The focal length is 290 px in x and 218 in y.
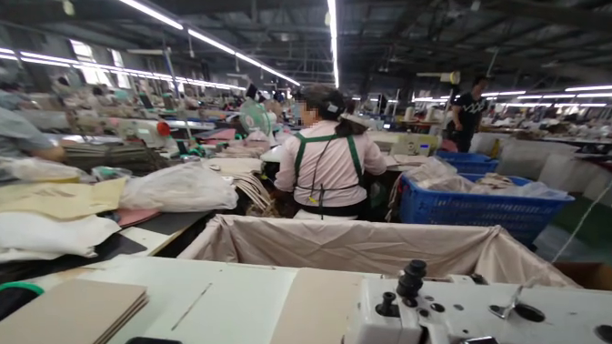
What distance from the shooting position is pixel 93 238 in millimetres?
659

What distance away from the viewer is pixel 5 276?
572 mm

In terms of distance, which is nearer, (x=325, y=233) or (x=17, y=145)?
(x=325, y=233)

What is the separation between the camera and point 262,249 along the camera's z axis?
0.94 meters

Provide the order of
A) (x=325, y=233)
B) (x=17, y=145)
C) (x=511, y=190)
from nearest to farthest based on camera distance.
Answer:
(x=325, y=233), (x=511, y=190), (x=17, y=145)

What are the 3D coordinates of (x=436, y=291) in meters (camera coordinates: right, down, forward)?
(0.116, 0.139, 0.224)

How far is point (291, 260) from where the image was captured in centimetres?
94.3

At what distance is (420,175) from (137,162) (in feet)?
3.97

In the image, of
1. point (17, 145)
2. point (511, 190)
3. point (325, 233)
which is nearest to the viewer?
point (325, 233)

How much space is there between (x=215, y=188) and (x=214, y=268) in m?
0.52

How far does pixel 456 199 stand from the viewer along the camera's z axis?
4.146 ft

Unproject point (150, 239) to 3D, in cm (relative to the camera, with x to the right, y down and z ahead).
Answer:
(-41.3, 23.8, 76.1)

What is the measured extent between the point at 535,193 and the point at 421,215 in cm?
54.5

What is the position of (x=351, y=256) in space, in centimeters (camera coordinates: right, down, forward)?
(15.8, 39.0, 94.4)

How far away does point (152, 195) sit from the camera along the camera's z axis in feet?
3.02

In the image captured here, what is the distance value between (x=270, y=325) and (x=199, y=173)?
0.75 meters

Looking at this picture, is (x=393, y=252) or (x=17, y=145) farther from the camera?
(x=17, y=145)

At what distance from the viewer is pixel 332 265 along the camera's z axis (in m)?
0.94

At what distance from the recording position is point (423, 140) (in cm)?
179.2

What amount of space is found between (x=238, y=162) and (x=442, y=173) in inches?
39.45

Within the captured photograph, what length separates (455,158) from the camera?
287.9 cm

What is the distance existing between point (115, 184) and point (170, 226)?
268mm

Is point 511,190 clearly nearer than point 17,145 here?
Yes
